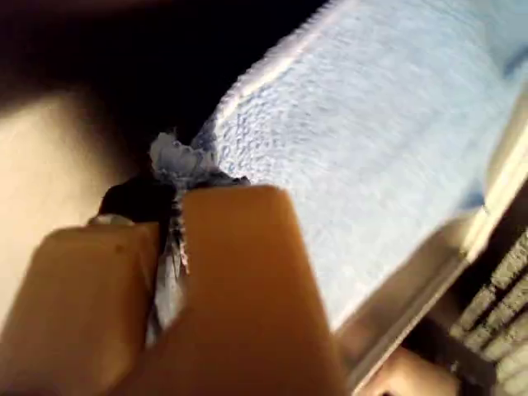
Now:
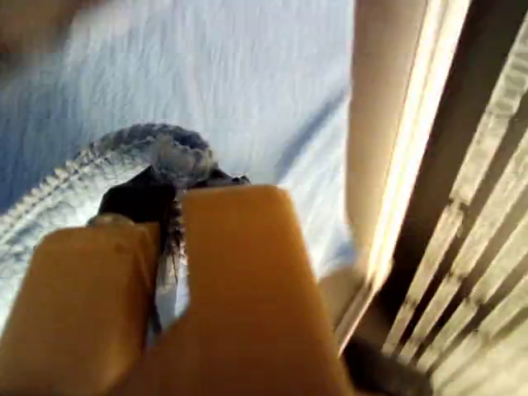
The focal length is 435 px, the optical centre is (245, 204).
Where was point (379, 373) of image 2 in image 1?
[445, 353]
